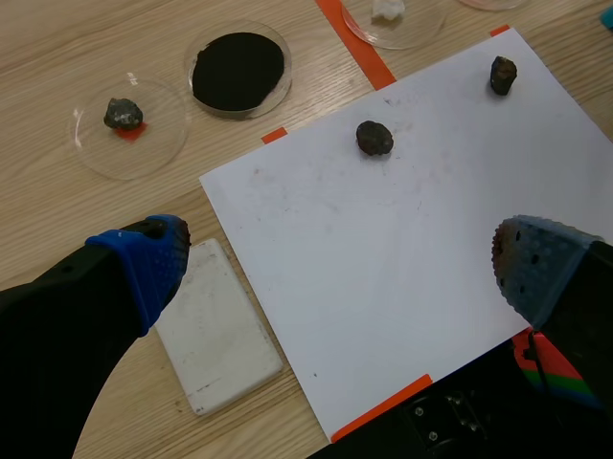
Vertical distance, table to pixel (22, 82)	0.0 inches.
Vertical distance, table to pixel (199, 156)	0.0 inches.
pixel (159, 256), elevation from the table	6.8 inches.
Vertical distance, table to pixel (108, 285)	7.3 inches.
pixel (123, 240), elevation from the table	7.2 inches.
